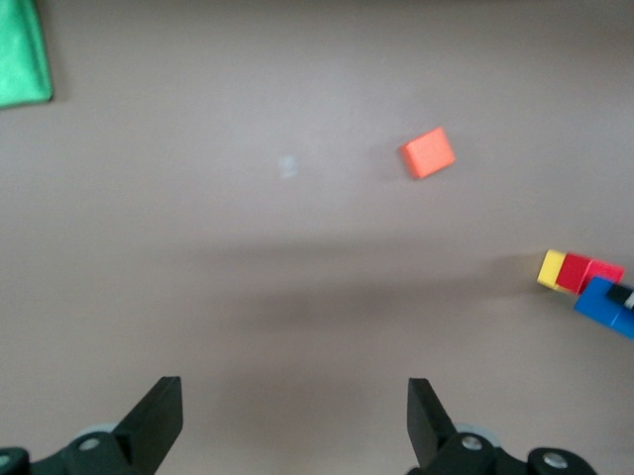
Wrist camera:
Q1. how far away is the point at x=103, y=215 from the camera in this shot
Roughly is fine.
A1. Approximately 56 centimetres.

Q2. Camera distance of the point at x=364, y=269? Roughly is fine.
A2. It's 58 centimetres away.

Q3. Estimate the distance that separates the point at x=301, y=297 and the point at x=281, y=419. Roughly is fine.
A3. Approximately 21 centimetres.

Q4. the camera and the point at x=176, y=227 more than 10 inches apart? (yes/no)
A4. yes

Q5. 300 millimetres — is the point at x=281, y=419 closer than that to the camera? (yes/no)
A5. no

